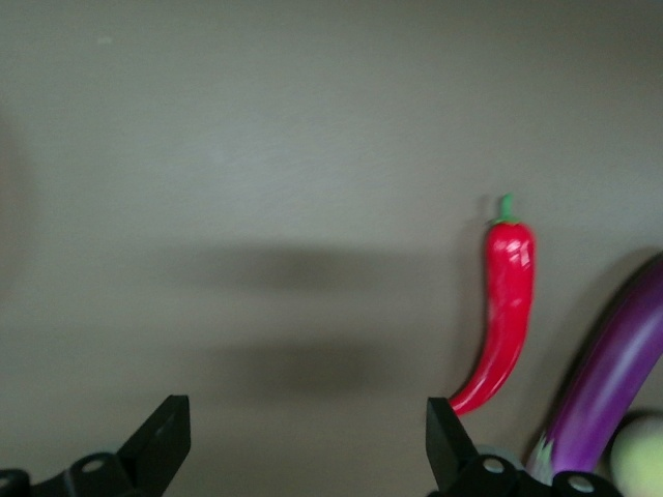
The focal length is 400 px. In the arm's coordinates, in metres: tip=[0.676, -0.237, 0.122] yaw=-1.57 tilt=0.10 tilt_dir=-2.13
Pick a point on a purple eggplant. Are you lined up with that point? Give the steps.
Purple eggplant: pixel (625, 352)
Spot straight below the gripper: (305, 317)
Error right in the picture ≈ 0.222 m
Error up in the picture ≈ -0.027 m
Picture right, in the arm's axes = (cos(yaw), sin(yaw)) = (cos(-1.57), sin(-1.57)) = (0.001, -1.000)
Picture up, in the arm's axes = (-sin(yaw), cos(yaw)) = (1.000, 0.001)
Move = error right × picture right + error up × picture up = 0.222 × (0.001, -1.000) + (-0.027) × (1.000, 0.001) = (-0.027, -0.222) m
New position = tip + move = (0.676, -0.237) + (-0.027, -0.222) = (0.649, -0.459) m
Length of the move = √((-0.027)² + (-0.222)²) = 0.224 m
Lined up (within 0.02 m)? 0.224 ≥ 0.02, so no
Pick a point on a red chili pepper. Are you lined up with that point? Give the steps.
Red chili pepper: pixel (510, 240)
Spot straight below the gripper: (305, 317)
Error right in the picture ≈ 0.137 m
Error up in the picture ≈ 0.053 m
Picture right, in the arm's axes = (cos(yaw), sin(yaw)) = (cos(-1.57), sin(-1.57)) = (0.001, -1.000)
Picture up, in the arm's axes = (-sin(yaw), cos(yaw)) = (1.000, 0.001)
Move = error right × picture right + error up × picture up = 0.137 × (0.001, -1.000) + 0.053 × (1.000, 0.001) = (0.053, -0.137) m
New position = tip + move = (0.676, -0.237) + (0.053, -0.137) = (0.729, -0.374) m
Length of the move = √(0.053² + (-0.137)²) = 0.147 m
Lined up (within 0.02 m)? 0.147 ≥ 0.02, so no
